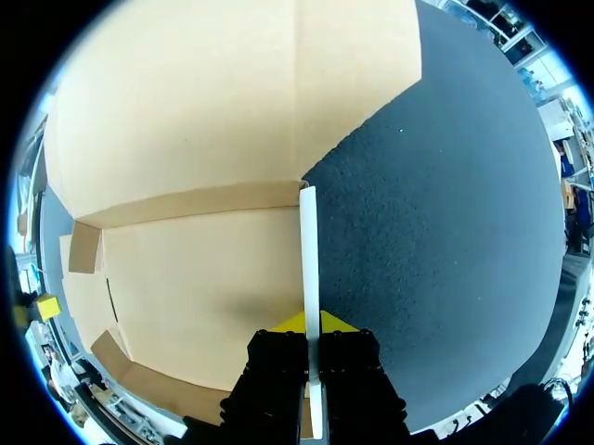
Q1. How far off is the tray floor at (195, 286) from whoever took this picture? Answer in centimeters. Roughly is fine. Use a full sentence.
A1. From the lens, the tray floor at (195, 286) is about 10 centimeters away.

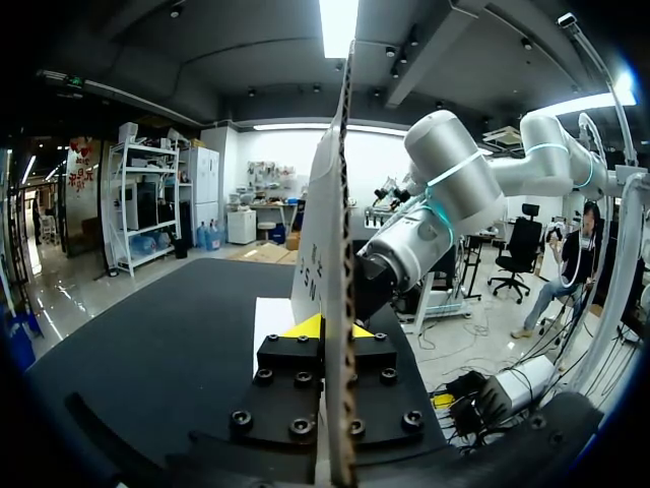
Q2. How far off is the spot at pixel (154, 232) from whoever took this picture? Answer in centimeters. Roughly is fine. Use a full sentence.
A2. From the lens, the spot at pixel (154, 232) is about 256 centimeters away.

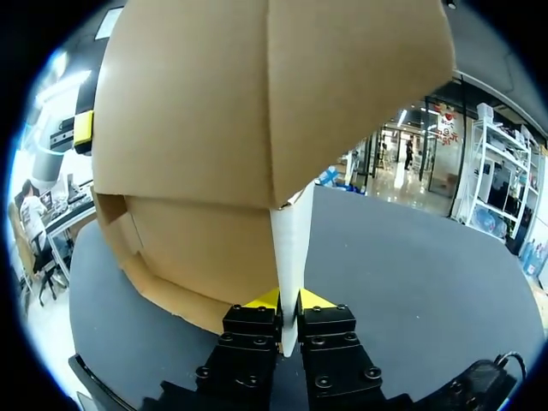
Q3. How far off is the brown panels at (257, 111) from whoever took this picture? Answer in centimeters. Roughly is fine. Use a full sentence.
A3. From the lens, the brown panels at (257, 111) is about 6 centimeters away.

